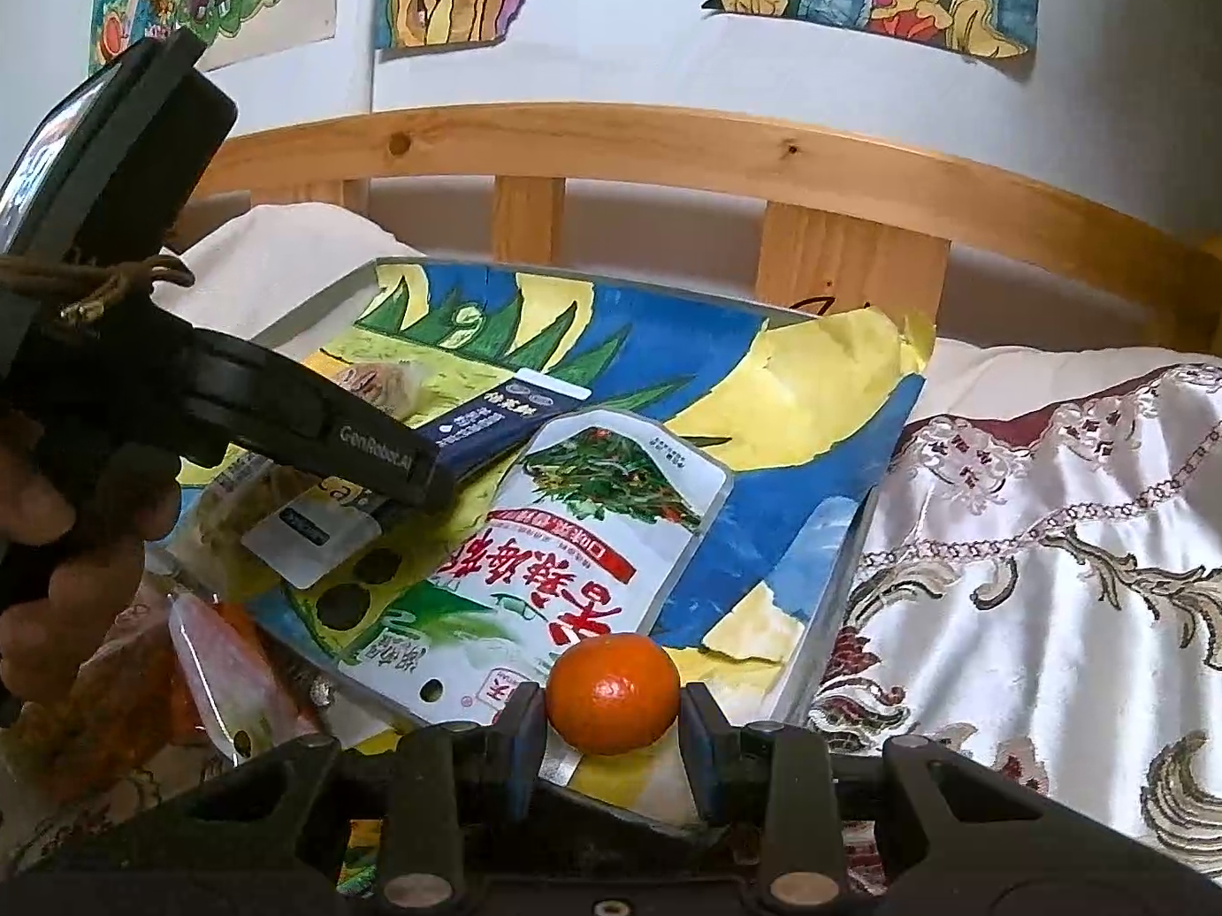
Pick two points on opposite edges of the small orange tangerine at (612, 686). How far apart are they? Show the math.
True size ≈ 2.7 cm
Edge pixels: (609, 634), (616, 755)
Size in the image = √((616 - 609)² + (755 - 634)²) = 121 px
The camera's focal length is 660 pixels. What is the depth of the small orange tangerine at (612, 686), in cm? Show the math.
Distance from the camera = focal length × true size / size in the image = 660 × 2.7 / 121 = 14.7 cm
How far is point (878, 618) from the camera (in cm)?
21.2
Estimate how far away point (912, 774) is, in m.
0.078
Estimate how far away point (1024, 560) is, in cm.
20.8
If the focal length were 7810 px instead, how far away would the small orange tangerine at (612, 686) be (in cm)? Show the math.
Distance from the camera = focal length × true size / size in the image = 7810 × 2.7 / 121 = 174.3 cm
